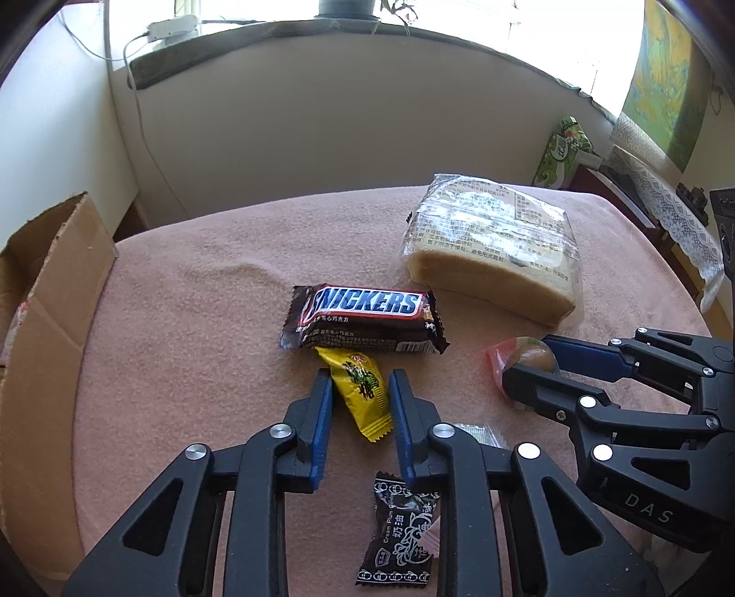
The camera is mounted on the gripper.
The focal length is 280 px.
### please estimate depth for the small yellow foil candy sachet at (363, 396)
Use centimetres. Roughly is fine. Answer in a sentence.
Looking through the camera, the small yellow foil candy sachet at (363, 396) is about 11 centimetres away.

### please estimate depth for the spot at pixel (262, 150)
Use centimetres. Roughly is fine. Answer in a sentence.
The camera sees the spot at pixel (262, 150) at a depth of 50 centimetres.

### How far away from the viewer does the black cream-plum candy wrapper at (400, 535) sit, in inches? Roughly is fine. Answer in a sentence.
From the lens, the black cream-plum candy wrapper at (400, 535) is about 3 inches away.

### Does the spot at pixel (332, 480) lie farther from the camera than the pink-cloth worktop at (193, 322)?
no

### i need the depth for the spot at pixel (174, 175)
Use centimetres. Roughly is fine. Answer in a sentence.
The spot at pixel (174, 175) has a depth from the camera of 46 centimetres.

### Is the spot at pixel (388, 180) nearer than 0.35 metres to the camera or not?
no

